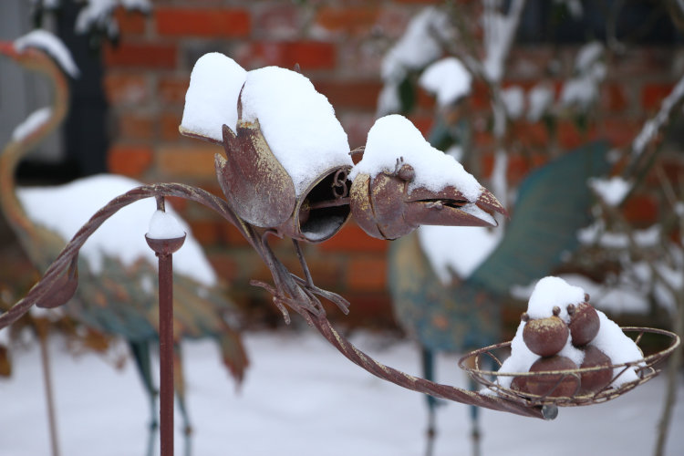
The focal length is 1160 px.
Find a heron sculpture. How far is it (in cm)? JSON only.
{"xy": [498, 270], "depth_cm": 162.6}
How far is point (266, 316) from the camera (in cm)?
251.6
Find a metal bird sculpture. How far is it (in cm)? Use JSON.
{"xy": [316, 171], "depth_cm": 96.6}
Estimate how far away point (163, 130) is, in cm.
238.1
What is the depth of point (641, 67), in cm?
224.5
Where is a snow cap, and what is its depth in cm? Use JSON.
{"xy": [212, 96], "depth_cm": 100.8}
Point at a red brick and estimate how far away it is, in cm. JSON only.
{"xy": [288, 55], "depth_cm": 231.9}
